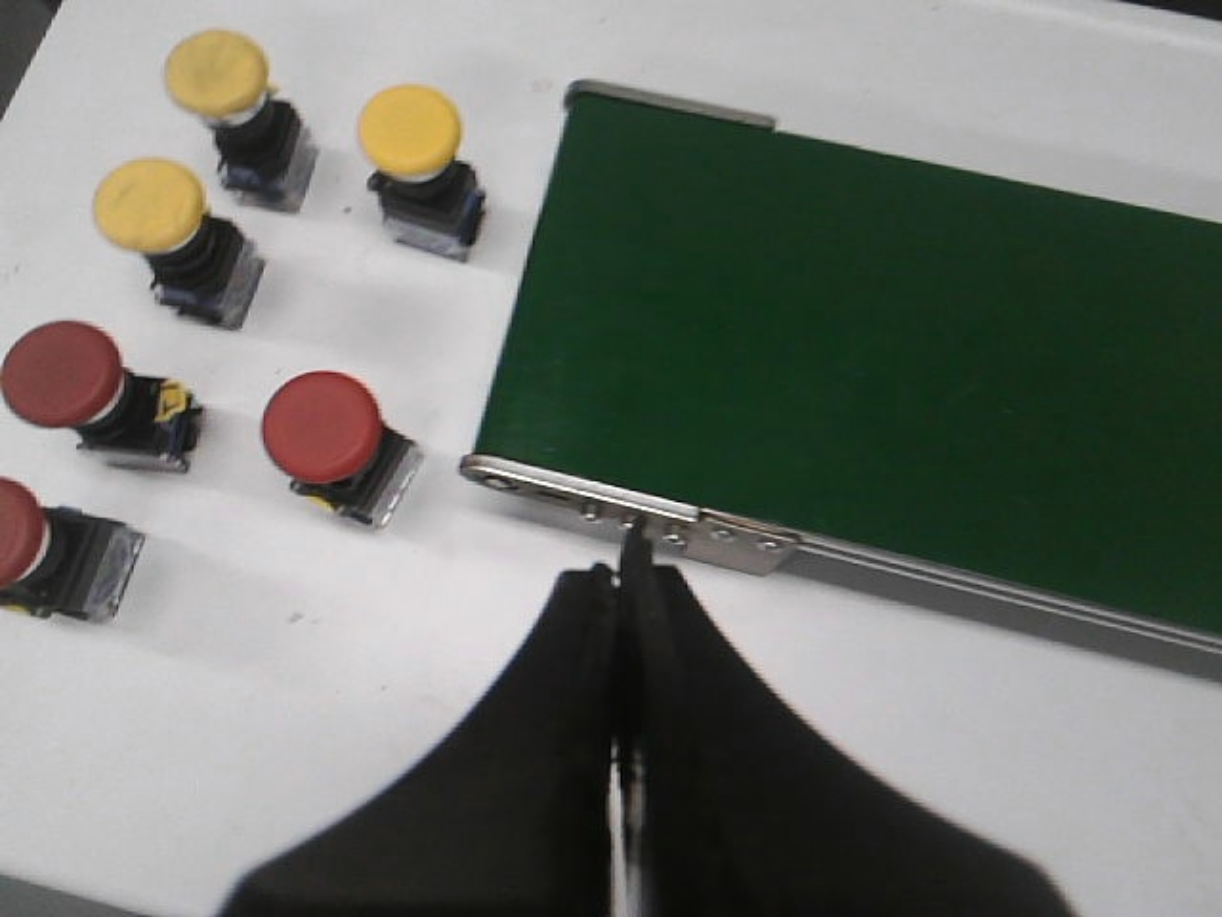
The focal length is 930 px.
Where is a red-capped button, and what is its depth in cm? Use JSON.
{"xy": [325, 419], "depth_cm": 30.5}
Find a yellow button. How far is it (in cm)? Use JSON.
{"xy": [149, 209], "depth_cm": 32.9}
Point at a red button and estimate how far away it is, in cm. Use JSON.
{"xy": [23, 524], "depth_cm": 29.2}
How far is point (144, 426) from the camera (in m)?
0.34
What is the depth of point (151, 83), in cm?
43.4
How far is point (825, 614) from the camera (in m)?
0.36
